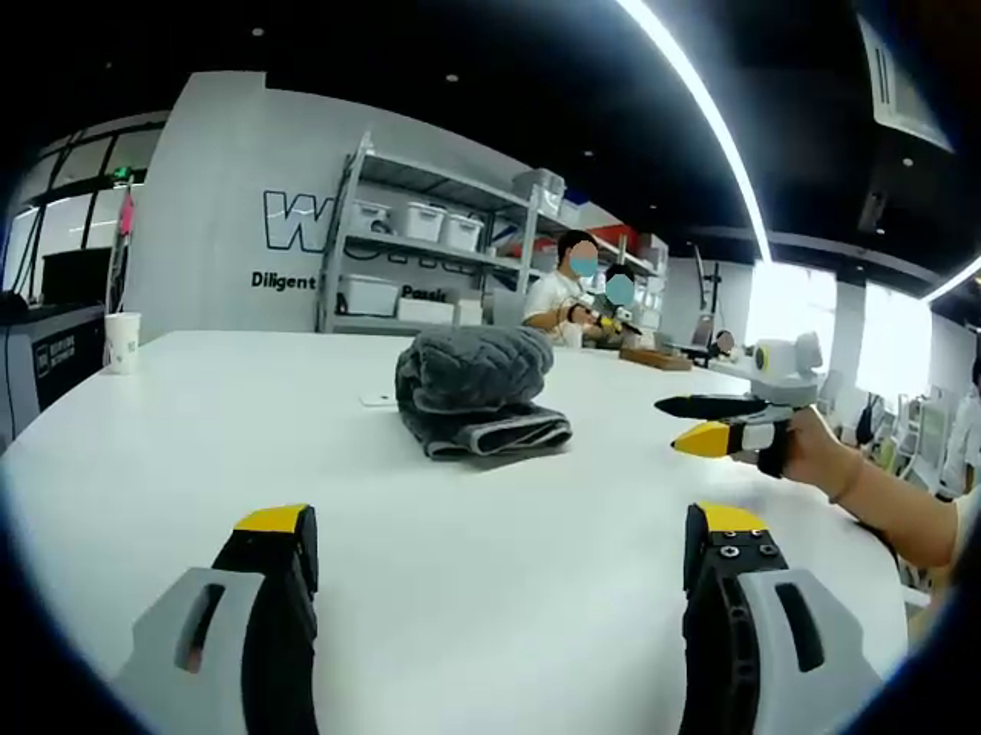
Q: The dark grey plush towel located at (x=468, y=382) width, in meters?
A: 0.141 m
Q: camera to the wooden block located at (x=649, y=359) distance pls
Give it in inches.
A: 50.0 in
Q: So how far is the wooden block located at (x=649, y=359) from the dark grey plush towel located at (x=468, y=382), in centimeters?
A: 121.7 cm
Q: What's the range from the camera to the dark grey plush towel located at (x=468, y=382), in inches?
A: 9.9 in
